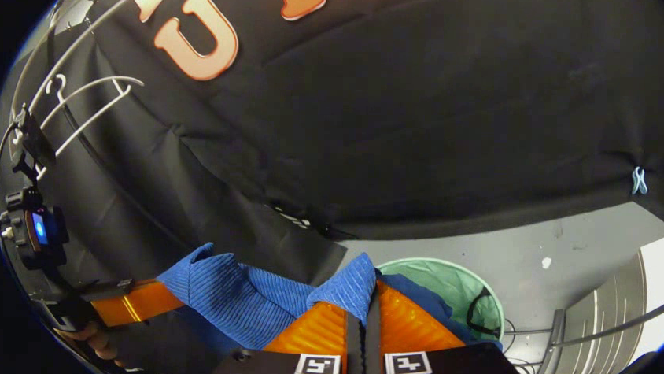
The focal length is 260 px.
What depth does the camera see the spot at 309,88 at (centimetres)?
61.8 cm.

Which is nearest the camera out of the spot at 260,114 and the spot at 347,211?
The spot at 260,114.

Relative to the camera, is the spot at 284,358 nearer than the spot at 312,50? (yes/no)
Yes.

